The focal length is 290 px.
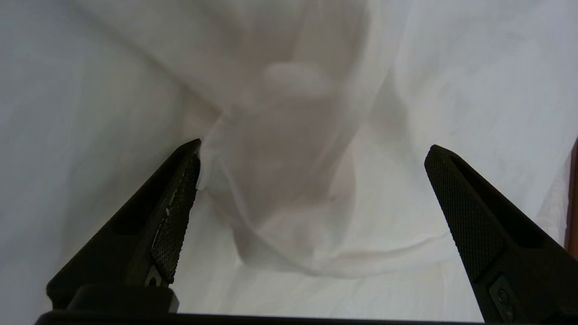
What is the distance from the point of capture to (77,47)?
0.104 metres

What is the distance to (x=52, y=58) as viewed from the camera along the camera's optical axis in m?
0.099

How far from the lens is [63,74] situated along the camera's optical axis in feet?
0.335

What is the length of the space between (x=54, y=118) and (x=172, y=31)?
57mm

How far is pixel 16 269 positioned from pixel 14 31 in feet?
0.273

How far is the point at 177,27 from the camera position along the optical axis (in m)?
0.127

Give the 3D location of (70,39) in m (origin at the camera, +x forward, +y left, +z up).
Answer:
(0.102, 0.077, 0.045)

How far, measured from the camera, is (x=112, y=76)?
11.5 cm

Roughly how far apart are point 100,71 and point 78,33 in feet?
0.045

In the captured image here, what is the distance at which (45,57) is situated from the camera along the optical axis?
0.321 ft

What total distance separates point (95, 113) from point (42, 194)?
3.5 centimetres

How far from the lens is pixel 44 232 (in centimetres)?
11.1

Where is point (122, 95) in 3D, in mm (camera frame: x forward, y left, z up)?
(119, 69, 29)

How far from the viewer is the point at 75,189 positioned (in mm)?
117

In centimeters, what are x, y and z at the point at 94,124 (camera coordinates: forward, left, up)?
(11.4, 7.6, 1.6)

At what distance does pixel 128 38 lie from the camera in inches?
4.56

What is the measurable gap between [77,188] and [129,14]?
0.072m

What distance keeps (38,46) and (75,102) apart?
0.064 ft
